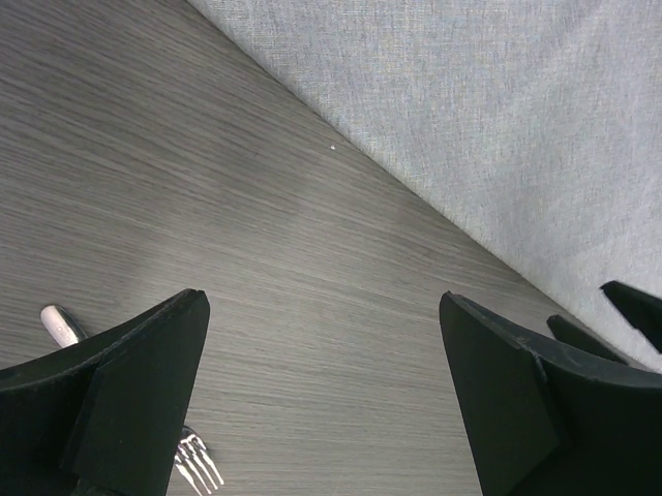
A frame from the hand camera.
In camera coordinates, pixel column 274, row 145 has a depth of 9.6 inches.
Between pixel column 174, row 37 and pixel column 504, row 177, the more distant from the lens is pixel column 504, row 177.
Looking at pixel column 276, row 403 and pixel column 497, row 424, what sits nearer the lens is pixel column 497, row 424.
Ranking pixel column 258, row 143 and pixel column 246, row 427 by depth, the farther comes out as pixel column 246, row 427.
